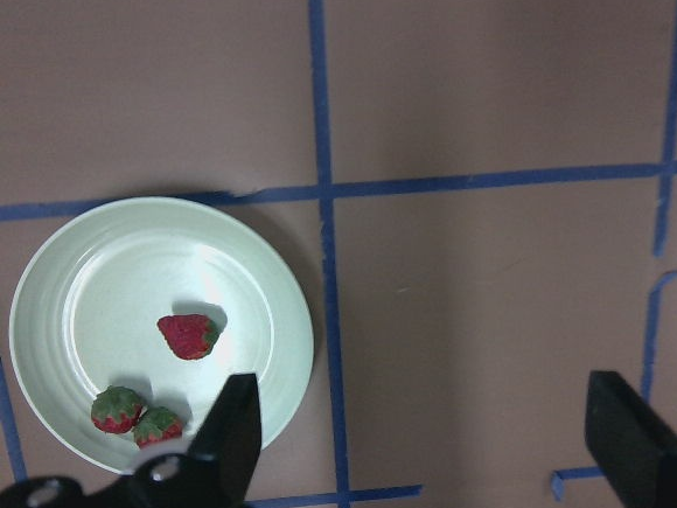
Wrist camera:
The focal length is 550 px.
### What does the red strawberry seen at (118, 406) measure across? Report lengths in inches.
1.2

